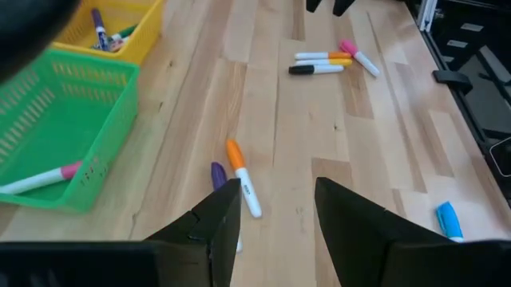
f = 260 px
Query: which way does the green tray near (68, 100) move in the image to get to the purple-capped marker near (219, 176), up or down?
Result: down
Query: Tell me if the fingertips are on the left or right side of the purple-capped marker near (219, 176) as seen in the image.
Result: right
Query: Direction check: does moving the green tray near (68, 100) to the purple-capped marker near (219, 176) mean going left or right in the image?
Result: right
